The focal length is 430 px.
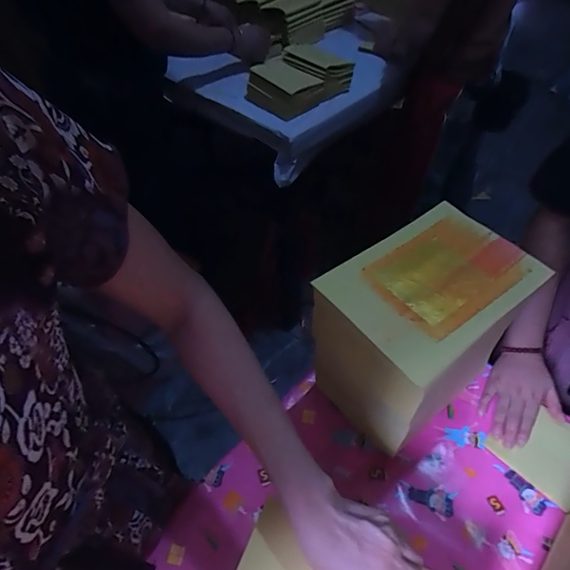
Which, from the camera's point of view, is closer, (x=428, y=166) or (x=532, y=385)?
(x=532, y=385)

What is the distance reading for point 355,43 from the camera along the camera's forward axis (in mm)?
1396

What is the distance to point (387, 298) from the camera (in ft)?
1.579

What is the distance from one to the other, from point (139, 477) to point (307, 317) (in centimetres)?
114.9

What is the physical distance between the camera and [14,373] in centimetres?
23.8

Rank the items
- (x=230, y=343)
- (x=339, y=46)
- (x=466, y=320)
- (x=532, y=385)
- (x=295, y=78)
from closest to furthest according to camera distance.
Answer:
(x=230, y=343) → (x=466, y=320) → (x=532, y=385) → (x=295, y=78) → (x=339, y=46)

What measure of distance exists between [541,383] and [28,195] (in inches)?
27.16

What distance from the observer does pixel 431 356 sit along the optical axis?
426 millimetres

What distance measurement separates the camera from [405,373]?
418 mm

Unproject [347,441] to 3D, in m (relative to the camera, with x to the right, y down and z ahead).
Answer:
(0.091, 0.229, 0.635)

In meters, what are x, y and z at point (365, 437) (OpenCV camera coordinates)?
(0.119, 0.225, 0.640)

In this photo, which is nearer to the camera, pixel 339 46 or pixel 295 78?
pixel 295 78

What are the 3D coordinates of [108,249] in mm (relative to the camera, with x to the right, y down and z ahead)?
(-126, -25, 308)

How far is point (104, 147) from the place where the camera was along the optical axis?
0.302 m

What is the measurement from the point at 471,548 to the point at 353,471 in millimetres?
168

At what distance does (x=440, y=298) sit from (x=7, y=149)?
0.408m

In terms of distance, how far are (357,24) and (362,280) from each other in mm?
1226

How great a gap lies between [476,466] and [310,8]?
4.383ft

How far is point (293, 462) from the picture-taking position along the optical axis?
38.7cm

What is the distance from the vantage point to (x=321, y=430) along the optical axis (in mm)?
648

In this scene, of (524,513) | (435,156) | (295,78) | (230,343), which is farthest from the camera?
(435,156)

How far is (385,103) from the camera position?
52.49 inches

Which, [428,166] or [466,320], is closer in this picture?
[466,320]
